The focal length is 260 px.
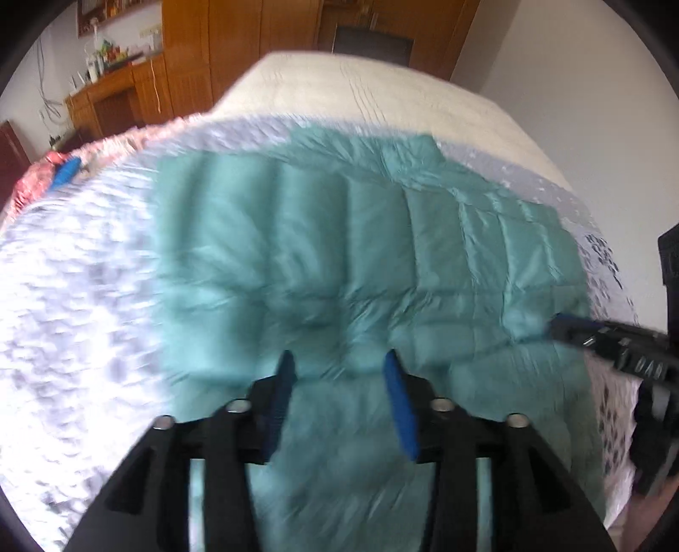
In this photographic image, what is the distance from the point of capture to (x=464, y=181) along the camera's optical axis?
0.28m

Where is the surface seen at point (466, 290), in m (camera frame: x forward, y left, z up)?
(0.205, -0.109, -0.003)

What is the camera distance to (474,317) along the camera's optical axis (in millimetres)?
194

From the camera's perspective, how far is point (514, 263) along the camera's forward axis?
0.715 ft

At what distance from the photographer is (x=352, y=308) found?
0.18m

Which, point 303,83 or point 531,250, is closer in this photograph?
point 531,250

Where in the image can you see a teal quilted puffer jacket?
(340, 238)

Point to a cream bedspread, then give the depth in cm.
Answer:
[361,89], 45.6 cm

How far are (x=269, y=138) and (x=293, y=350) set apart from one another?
28.5 cm

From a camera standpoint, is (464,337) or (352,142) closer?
(464,337)

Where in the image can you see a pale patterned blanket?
(77, 297)

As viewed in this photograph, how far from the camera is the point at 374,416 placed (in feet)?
0.47

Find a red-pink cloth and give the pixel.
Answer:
[38, 178]

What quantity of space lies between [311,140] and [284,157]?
4.8 centimetres

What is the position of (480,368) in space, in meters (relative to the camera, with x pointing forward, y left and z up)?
(0.172, -0.108, -0.063)

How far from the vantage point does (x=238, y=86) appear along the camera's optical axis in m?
0.41

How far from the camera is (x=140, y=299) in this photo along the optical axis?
174mm

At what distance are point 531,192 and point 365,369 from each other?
47.7cm

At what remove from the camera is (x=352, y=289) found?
0.18 meters

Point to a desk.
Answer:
(110,98)
